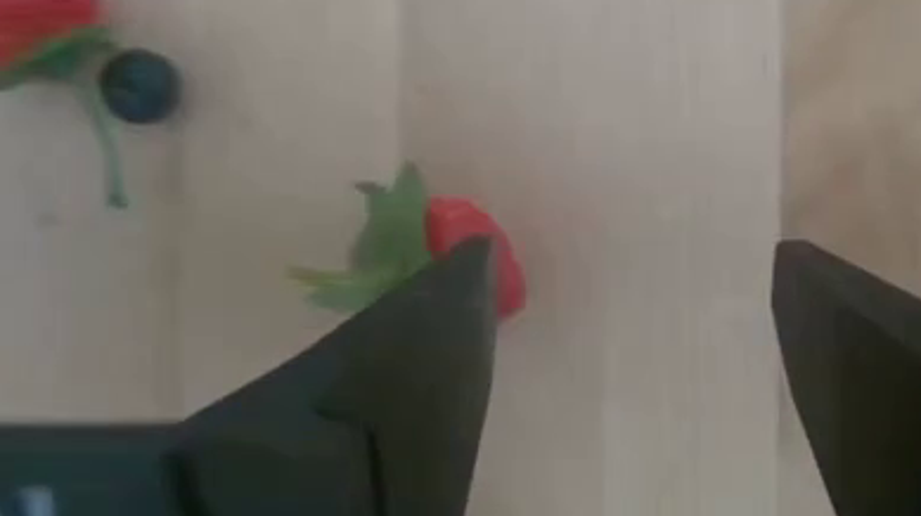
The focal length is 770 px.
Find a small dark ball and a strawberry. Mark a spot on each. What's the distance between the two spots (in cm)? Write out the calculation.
Small dark ball: pixel (140, 79), depth ≈ 16.0 cm
Strawberry: pixel (417, 226), depth ≈ 17.9 cm
Difference in the image plane ≈ 6.3 cm
Depth difference = 17.9 − 16.0 = 1.9 cm
Distance = √(difference in the image plane² + depth difference²) = √(6.3² + 1.9²) = 6.6 cm
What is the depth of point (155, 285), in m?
0.17
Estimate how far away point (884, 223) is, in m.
0.21
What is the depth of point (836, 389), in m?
0.09
